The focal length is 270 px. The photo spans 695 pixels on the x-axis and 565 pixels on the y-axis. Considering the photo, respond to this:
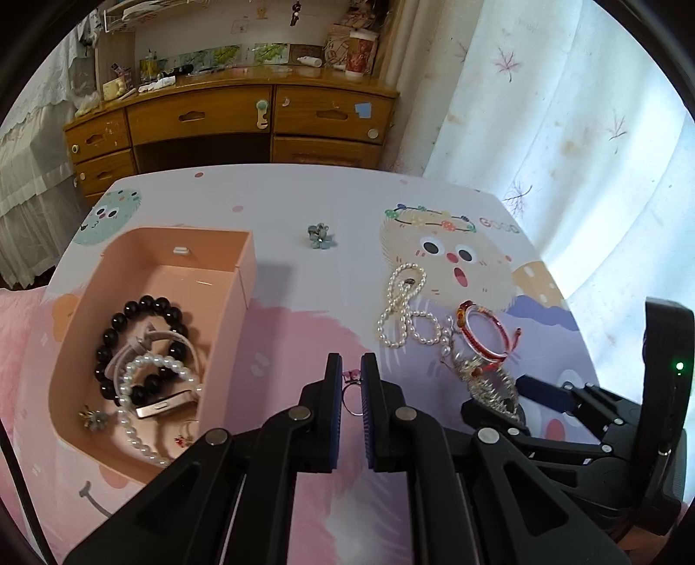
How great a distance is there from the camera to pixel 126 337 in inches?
6.23

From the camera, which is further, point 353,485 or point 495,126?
point 495,126

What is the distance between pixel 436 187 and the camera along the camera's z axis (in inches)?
14.77

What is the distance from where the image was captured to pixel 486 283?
0.266m

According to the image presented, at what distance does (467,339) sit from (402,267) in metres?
0.091

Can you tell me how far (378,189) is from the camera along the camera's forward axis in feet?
1.102

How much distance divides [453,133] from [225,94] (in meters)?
0.599

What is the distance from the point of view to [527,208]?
1.131ft

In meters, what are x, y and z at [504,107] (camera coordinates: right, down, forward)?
(0.278, -0.329, 0.321)

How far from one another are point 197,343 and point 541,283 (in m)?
0.393

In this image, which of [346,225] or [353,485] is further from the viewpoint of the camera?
[346,225]

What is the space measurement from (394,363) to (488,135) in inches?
17.59

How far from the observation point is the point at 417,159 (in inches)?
21.33

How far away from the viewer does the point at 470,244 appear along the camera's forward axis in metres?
0.303

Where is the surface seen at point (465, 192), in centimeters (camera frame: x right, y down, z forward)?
(19.8, -16.8, 39.0)

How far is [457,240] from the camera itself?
11.87 inches

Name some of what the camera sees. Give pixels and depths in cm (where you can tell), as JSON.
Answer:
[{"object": "pearl bracelet", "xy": [147, 390]}, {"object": "small ring", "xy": [350, 393]}, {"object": "black bead bracelet", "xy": [131, 310]}, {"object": "tablecloth", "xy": [304, 277], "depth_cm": 22.8}]

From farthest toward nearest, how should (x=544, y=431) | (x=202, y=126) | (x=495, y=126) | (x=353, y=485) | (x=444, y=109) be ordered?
(x=202, y=126) > (x=444, y=109) > (x=495, y=126) > (x=544, y=431) > (x=353, y=485)
